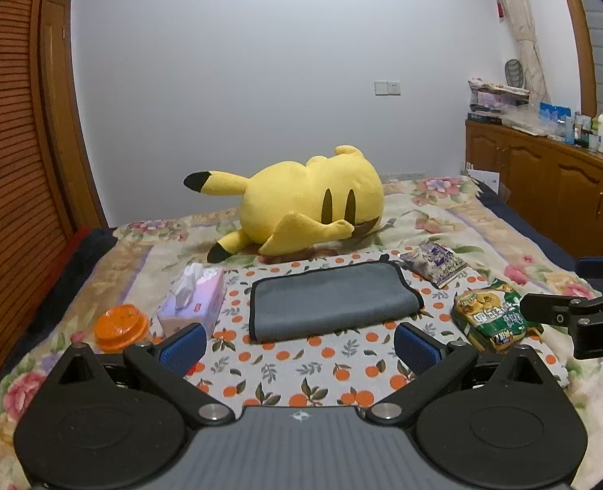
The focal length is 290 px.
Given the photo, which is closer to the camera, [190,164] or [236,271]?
[236,271]

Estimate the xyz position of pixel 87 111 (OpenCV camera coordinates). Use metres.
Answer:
(-1.444, -0.921, 1.427)

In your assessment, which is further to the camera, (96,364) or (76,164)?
(76,164)

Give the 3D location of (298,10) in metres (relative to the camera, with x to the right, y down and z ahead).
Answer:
(-0.020, -1.417, 1.346)

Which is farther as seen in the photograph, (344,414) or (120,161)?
(120,161)

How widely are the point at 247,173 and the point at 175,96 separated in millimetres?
698

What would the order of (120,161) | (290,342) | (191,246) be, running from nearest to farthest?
(290,342) < (191,246) < (120,161)

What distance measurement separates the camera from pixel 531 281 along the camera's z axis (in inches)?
21.20

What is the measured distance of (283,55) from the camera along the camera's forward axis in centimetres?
147.5

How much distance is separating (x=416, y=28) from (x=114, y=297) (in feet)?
7.016

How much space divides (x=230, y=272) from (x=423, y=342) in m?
0.620

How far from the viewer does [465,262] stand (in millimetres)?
636

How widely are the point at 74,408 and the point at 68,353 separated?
3.6 centimetres

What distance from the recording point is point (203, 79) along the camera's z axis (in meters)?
1.486

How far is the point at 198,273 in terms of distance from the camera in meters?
0.549

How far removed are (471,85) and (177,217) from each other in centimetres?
224.6

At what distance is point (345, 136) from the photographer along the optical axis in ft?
5.694

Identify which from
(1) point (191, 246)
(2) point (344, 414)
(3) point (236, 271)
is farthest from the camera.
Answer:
(1) point (191, 246)

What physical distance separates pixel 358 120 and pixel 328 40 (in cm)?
55.4

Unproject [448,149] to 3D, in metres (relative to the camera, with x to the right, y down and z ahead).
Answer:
(1.041, -0.687, 1.812)

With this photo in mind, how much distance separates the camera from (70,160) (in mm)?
1359

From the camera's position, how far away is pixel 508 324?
0.375m

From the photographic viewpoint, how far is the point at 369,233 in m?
0.800
